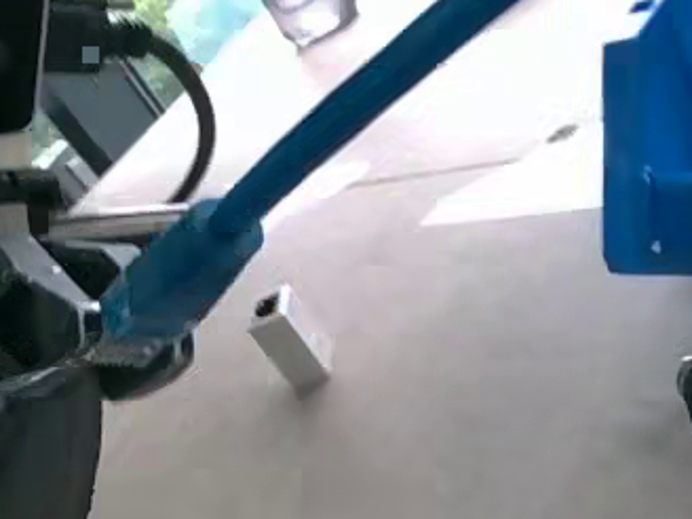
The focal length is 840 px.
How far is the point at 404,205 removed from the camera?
0.400m

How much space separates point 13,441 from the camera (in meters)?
0.072

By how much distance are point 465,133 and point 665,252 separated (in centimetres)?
20.1

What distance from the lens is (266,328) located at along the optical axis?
0.316 meters

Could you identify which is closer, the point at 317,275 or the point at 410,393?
the point at 410,393

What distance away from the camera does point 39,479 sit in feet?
0.254

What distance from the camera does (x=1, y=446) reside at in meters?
0.070

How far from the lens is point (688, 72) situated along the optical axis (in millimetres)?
248

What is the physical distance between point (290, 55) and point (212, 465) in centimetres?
49.8

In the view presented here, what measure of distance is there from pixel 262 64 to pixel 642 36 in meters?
0.568

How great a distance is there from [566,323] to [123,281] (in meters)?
0.170

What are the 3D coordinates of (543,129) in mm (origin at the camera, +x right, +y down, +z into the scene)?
(89, -58, 387)

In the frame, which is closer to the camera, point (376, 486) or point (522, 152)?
point (376, 486)

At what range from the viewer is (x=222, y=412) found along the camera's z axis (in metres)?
0.340

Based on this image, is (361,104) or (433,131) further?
(433,131)

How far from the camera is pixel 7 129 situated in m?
0.203

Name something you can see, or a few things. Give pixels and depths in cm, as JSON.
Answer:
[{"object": "white coupler", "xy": [287, 334], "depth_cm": 31.6}]

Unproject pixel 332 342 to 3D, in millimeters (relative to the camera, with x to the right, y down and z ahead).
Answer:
(-6, 34, 336)
